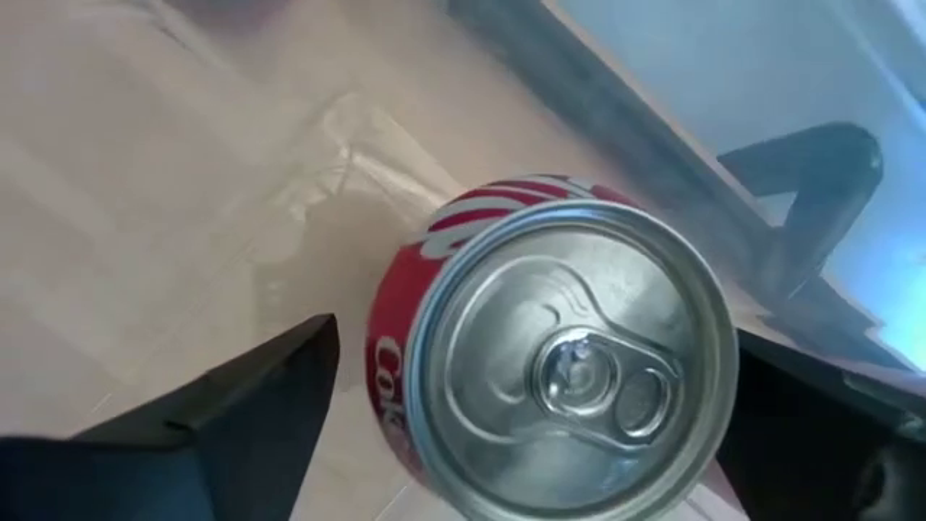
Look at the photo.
What's the distance from the claw tips to the can? Roughly is fine. -> ~4cm
